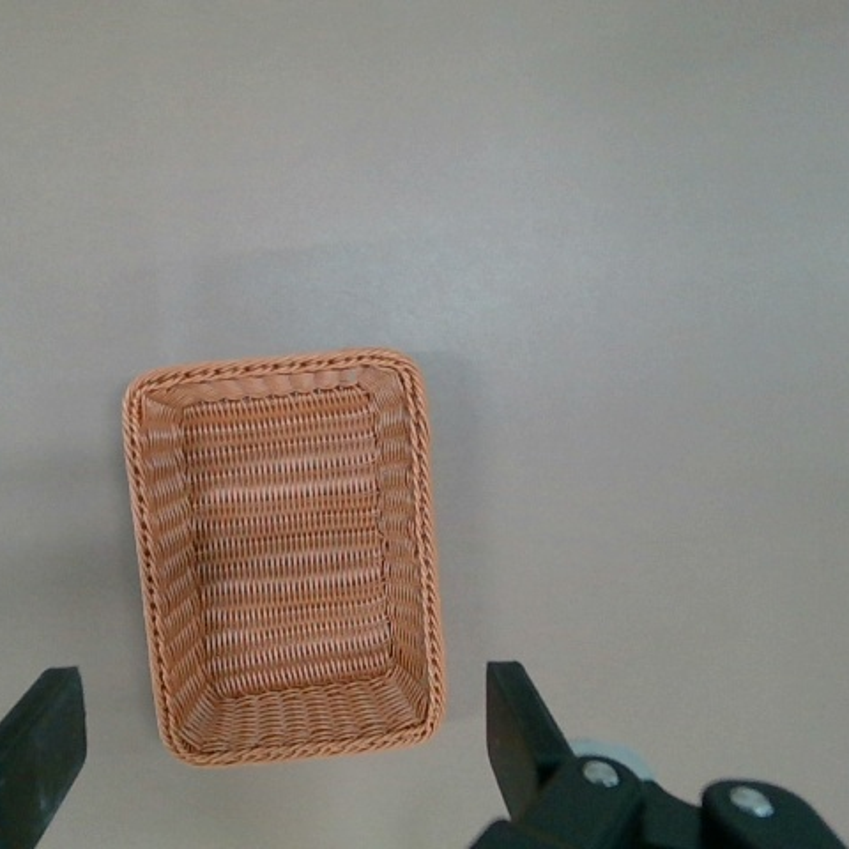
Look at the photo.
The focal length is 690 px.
80 centimetres forward along the gripper axis — would that still leave it short of the basket at [420, 529]? (yes/no)
no
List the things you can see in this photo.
A brown woven basket, a plain grey surface, and the dark fingers of a gripper.
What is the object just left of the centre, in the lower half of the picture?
An empty woven basket
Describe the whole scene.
A rectangular, orange-brown woven basket sits empty on a plain, light grey surface. Two dark gripper fingers reach in from the bottom corners, and the one on the right has round silver fasteners on it. The rest of the surface is bare apart from some soft shadows.
